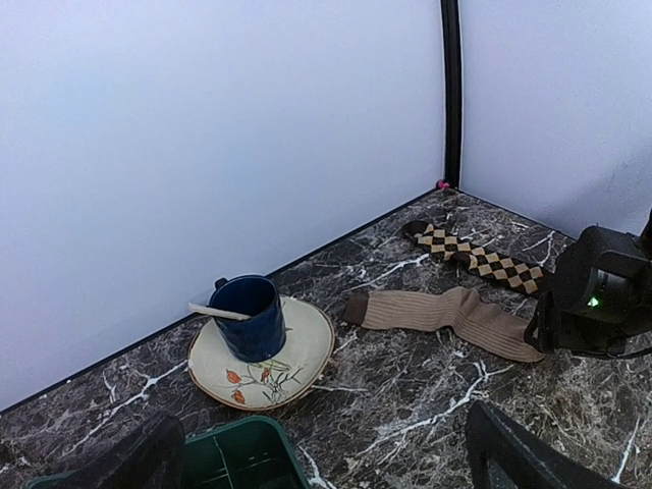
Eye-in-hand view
Operator: Suppose the tan sock at x=483, y=325 and the blue cup trade spots. Would the tan sock at x=483, y=325 then be the one farther left in the image?
Robot: Yes
Operator: Dragging a cursor across the photo from the left edge to the right edge, which would it pass first, the blue cup or the tan sock at x=483, y=325?
Robot: The blue cup
Operator: To tow the brown-and-cream checkered sock at x=528, y=279 closer to the centre of the photo, which side of it should the rope be tied to, left or right?
Robot: Left
Operator: If the brown-and-cream checkered sock at x=528, y=279 were slid straight up to the top edge of the photo, would it still be in the right half?
Robot: Yes
